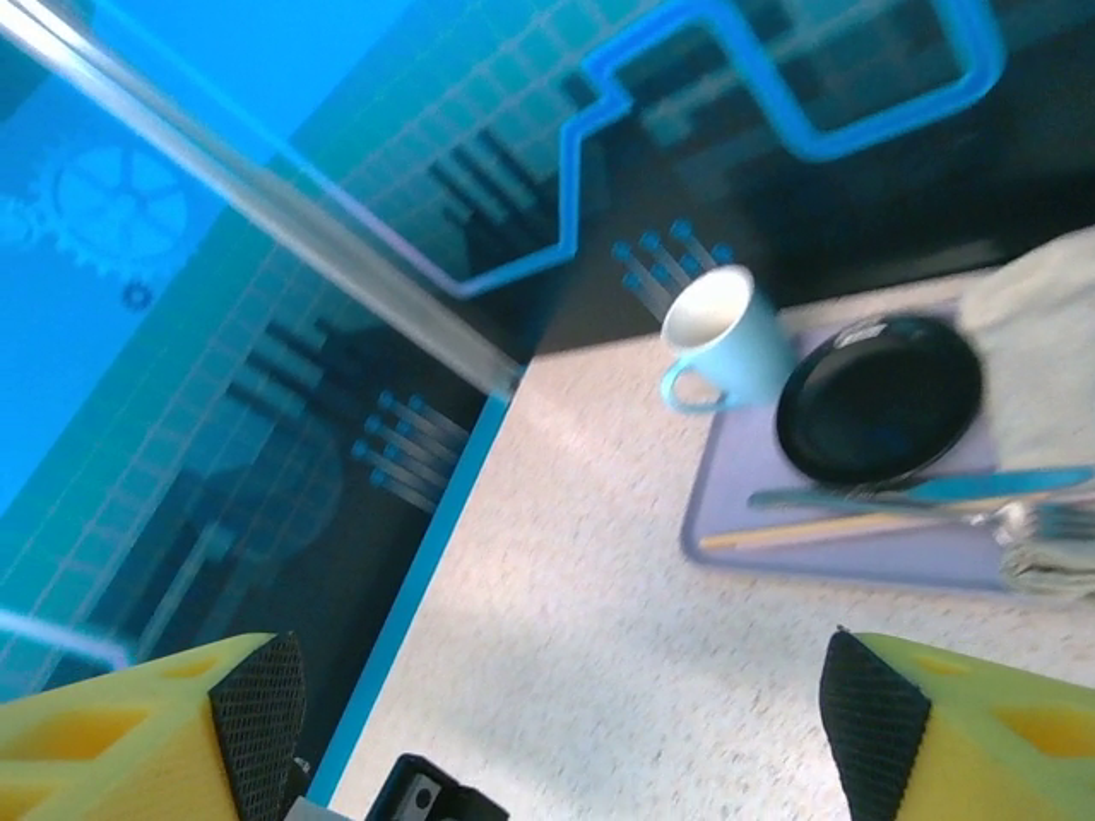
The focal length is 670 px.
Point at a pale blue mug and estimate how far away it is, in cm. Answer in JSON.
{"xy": [728, 337], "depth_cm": 51.0}
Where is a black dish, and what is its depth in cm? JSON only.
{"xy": [881, 397], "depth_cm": 49.3}
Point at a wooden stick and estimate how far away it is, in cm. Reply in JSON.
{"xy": [822, 531], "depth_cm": 47.2}
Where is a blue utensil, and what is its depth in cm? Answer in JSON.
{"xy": [924, 493], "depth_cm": 43.1}
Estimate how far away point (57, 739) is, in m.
0.069
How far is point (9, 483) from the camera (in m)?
0.626
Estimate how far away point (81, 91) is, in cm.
67.9
